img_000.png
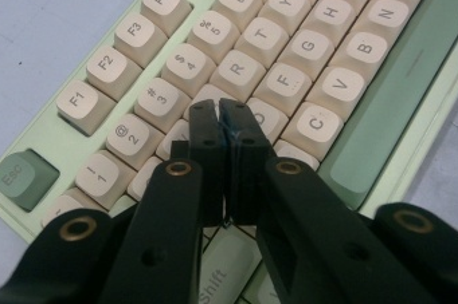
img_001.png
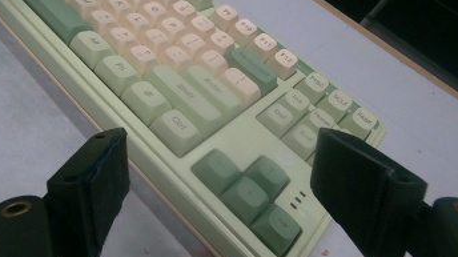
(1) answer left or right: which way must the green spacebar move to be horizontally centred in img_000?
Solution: Left
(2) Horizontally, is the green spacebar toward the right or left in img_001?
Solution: Left
